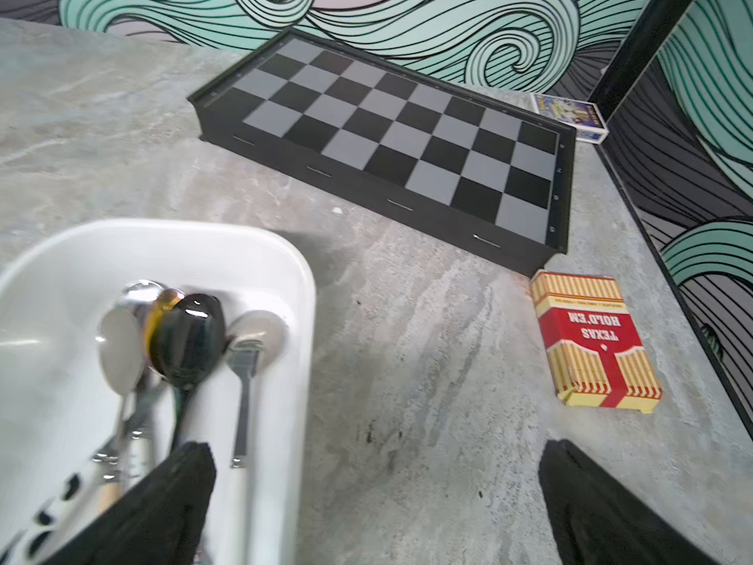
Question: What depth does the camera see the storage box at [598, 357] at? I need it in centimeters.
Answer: 24.8 cm

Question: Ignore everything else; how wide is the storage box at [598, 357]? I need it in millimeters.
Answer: 72 mm

